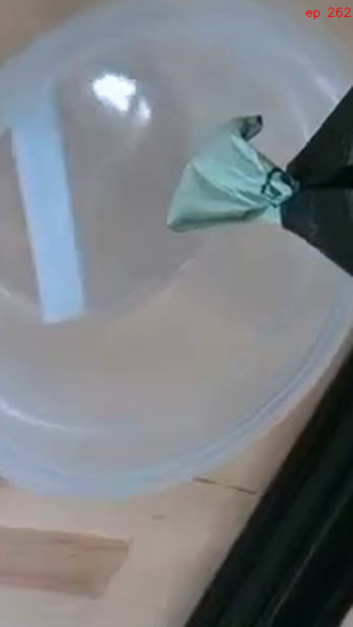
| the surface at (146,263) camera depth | 7.3 inches. |
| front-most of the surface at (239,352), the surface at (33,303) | The surface at (33,303). |
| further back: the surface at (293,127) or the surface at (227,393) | The surface at (227,393). |
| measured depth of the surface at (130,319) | 7.6 inches. |
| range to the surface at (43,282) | 6.9 inches. |
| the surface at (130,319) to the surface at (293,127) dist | 3.0 inches. |
